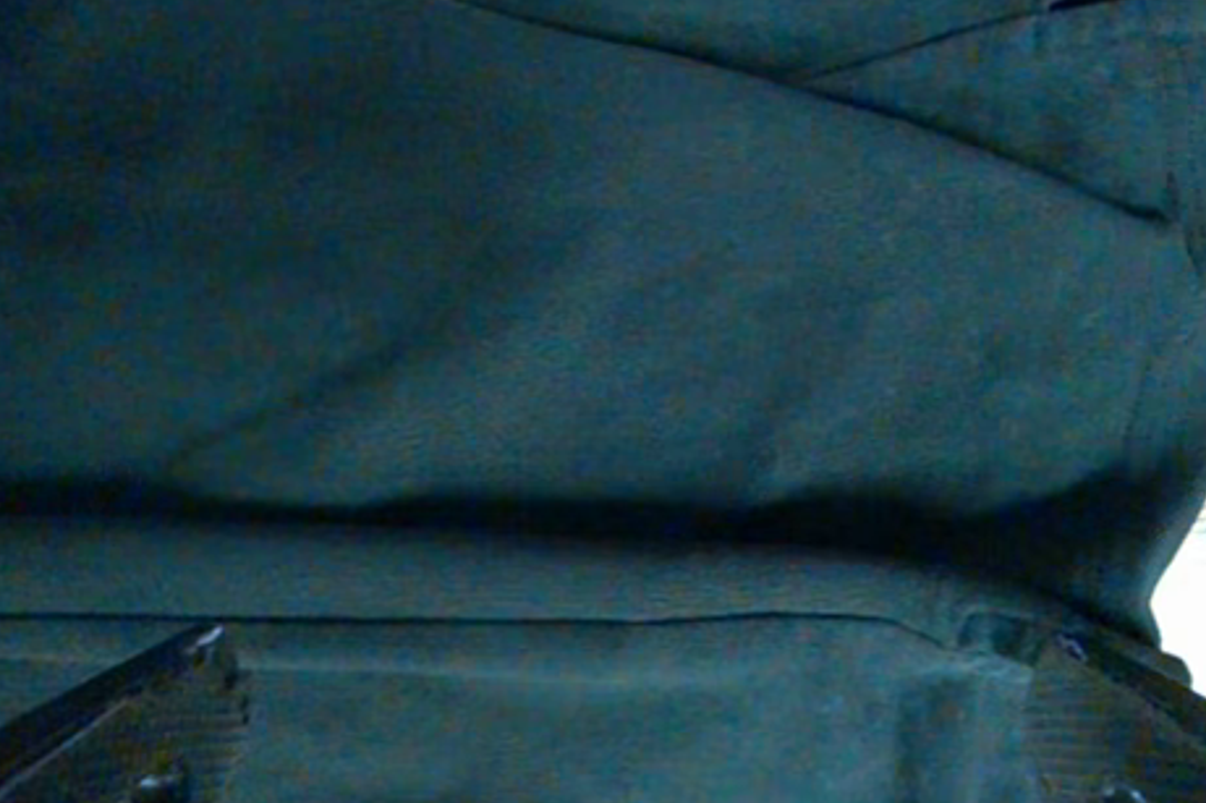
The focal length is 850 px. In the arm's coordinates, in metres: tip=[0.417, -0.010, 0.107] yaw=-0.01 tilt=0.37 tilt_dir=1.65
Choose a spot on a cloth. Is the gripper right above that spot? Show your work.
Cloth: at (705, 252)
Spot straight below the gripper: (653, 477)
Offset right in the picture ≈ 0.012 m
Offset up in the picture ≈ 0.055 m
Picture right, in the arm's axes = (cos(yaw), sin(yaw)) = (cos(-0.01), sin(-0.01)) = (1.000, -0.010)
Picture up, in the arm's axes = (-sin(yaw), cos(yaw)) = (0.010, 1.000)
Move = offset right * picture right + offset up * picture up = 0.012 * (1.000, -0.010) + 0.055 * (0.010, 1.000) = (0.013, 0.055) m
Goal = tip + move = (0.417, -0.010) + (0.013, 0.055) = (0.430, 0.045) m
Distance to move = sqrt(0.013^2 + 0.055^2) = 0.057 m
Lined up (within 0.02 m)? 0.057 >= 0.02, so no
